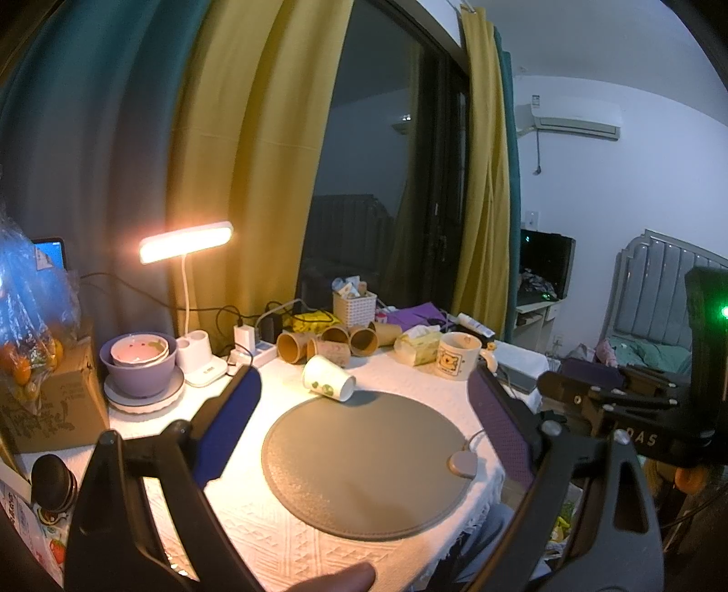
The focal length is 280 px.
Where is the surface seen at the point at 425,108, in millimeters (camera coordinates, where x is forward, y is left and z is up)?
(1224, -331, 996)

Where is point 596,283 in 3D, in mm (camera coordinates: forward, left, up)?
(1642, -1854, 88)

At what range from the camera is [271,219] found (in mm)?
584

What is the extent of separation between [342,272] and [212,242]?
0.681 metres

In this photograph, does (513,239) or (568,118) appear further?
(568,118)

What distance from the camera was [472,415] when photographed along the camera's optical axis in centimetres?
45.8

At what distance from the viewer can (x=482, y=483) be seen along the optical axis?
0.297 meters

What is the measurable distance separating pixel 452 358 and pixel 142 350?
2.095 feet

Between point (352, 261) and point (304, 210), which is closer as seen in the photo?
point (304, 210)

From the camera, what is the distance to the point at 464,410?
475 mm

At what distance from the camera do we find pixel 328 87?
0.515 m

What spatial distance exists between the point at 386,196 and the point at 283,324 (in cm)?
76.4

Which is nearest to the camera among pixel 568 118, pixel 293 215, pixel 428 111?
pixel 293 215

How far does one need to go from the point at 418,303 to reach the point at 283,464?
3.908ft

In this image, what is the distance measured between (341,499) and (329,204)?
2.812 feet

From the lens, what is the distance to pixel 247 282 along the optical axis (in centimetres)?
58.9

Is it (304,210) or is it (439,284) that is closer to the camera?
(304,210)

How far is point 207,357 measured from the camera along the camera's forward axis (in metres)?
0.519

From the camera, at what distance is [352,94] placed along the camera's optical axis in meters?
0.854

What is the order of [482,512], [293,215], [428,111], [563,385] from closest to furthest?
[563,385], [482,512], [293,215], [428,111]

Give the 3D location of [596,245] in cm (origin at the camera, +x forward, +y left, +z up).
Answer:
(161.0, -185.4, 38.8)

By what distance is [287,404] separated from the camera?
1.519 feet

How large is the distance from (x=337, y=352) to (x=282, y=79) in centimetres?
62.1
